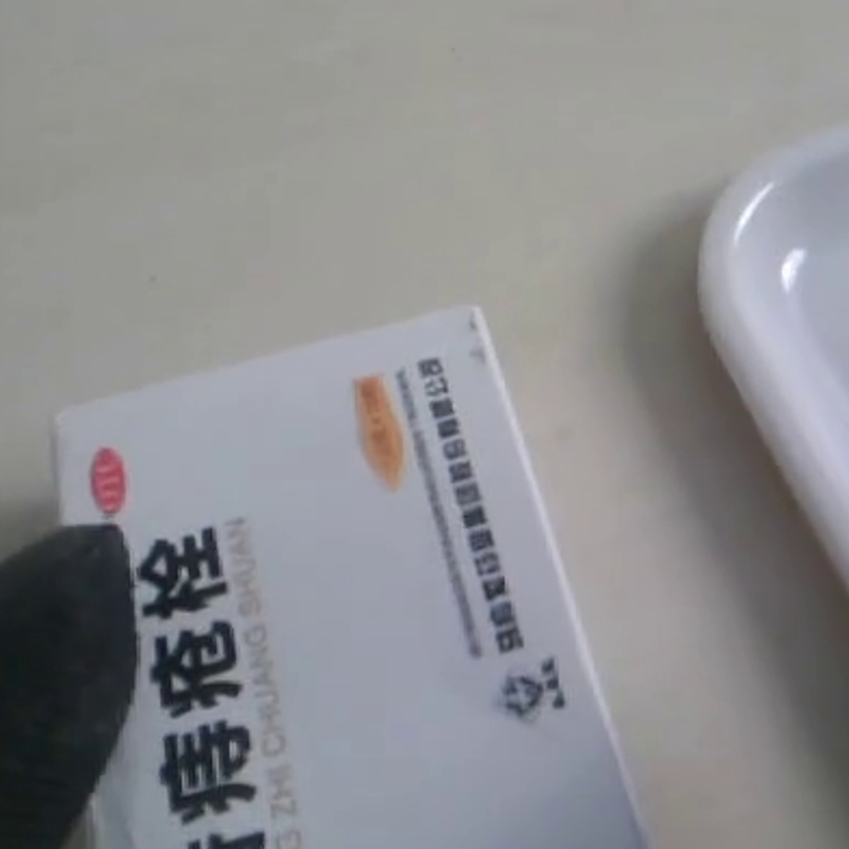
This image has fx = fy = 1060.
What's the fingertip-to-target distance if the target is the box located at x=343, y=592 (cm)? 2.5
